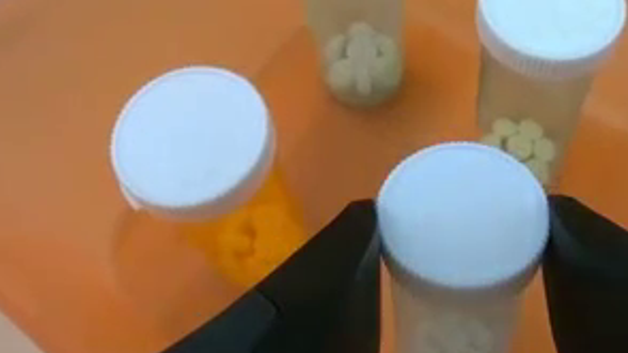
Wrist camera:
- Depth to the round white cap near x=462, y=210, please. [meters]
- 0.104m
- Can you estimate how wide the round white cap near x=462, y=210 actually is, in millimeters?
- 25mm
